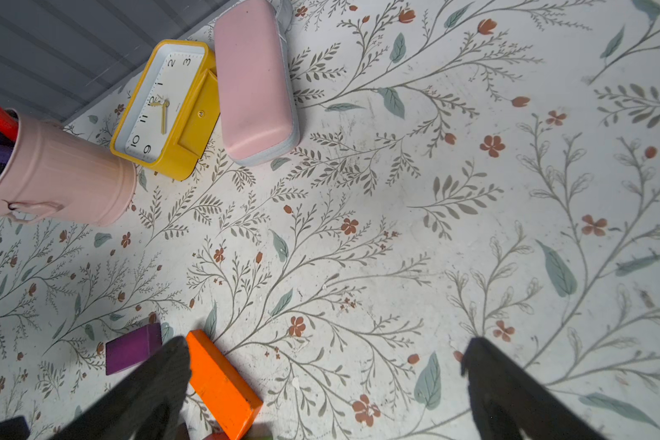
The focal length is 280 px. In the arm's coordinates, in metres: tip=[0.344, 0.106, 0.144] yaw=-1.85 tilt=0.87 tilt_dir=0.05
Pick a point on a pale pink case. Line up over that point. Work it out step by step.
Pale pink case: at (253, 80)
Going straight down, the gripper lands at: (395, 323)
Error right in the image ~ -0.114 m
Error up in the image ~ 0.201 m
Image right, in the arm's axes = (cos(yaw), sin(yaw)) = (cos(-1.85), sin(-1.85)) = (-0.276, -0.961)
Image up, in the arm's axes = (-sin(yaw), cos(yaw)) = (0.961, -0.276)
Move = error right * image right + error up * image up = -0.114 * (-0.276, -0.961) + 0.201 * (0.961, -0.276) = (0.225, 0.054) m
New position = tip + move = (0.344, 0.106) + (0.225, 0.054) = (0.569, 0.160) m
Distance to move = sqrt(0.225**2 + 0.054**2) = 0.231 m
Already lined up (within 0.02 m)? 0.231 >= 0.02, so no
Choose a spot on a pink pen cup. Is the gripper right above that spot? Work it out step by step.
Pink pen cup: at (59, 171)
Going straight down, the gripper lands at: (395, 323)
Error right in the image ~ -0.313 m
Error up in the image ~ 0.128 m
Image right, in the arm's axes = (cos(yaw), sin(yaw)) = (cos(-1.85), sin(-1.85)) = (-0.276, -0.961)
Image up, in the arm's axes = (-sin(yaw), cos(yaw)) = (0.961, -0.276)
Move = error right * image right + error up * image up = -0.313 * (-0.276, -0.961) + 0.128 * (0.961, -0.276) = (0.209, 0.265) m
New position = tip + move = (0.344, 0.106) + (0.209, 0.265) = (0.553, 0.371) m
Distance to move = sqrt(0.209**2 + 0.265**2) = 0.337 m
Lined up (within 0.02 m)? 0.337 >= 0.02, so no
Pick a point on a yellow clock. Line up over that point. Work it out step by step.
Yellow clock: at (168, 107)
Going straight down, the gripper lands at: (395, 323)
Error right in the image ~ -0.241 m
Error up in the image ~ 0.212 m
Image right, in the arm's axes = (cos(yaw), sin(yaw)) = (cos(-1.85), sin(-1.85)) = (-0.276, -0.961)
Image up, in the arm's axes = (-sin(yaw), cos(yaw)) = (0.961, -0.276)
Move = error right * image right + error up * image up = -0.241 * (-0.276, -0.961) + 0.212 * (0.961, -0.276) = (0.270, 0.173) m
New position = tip + move = (0.344, 0.106) + (0.270, 0.173) = (0.614, 0.279) m
Distance to move = sqrt(0.270**2 + 0.173**2) = 0.321 m
Already lined up (within 0.02 m)? 0.321 >= 0.02, so no
